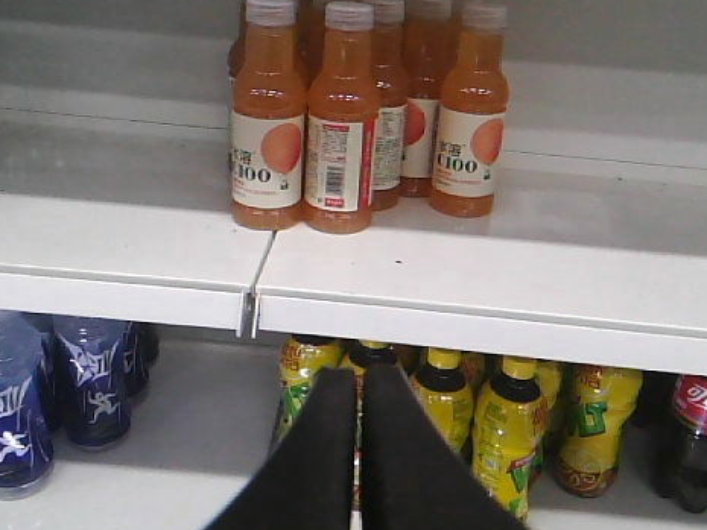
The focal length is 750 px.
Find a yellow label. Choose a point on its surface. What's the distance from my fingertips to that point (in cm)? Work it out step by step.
Where the fingertips would meet: at (355, 422), depth ≈ 12.0 cm
Yellow label: at (508, 429), depth ≈ 69.2 cm
Ahead = object depth - fingertip depth = 69.2 - 12.0 = 57.2 cm
Right of the fingertips ≈ 14.1 cm
Down from the fingertips ≈ 14.8 cm
Distance = sqrt(ahead^2 + right^2 + down^2) = sqrt(57.2^2 + 14.1^2 + 14.8^2) = 60.7 cm
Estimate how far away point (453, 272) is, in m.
0.63
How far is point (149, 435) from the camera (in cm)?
86.6
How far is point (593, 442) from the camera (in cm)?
78.7
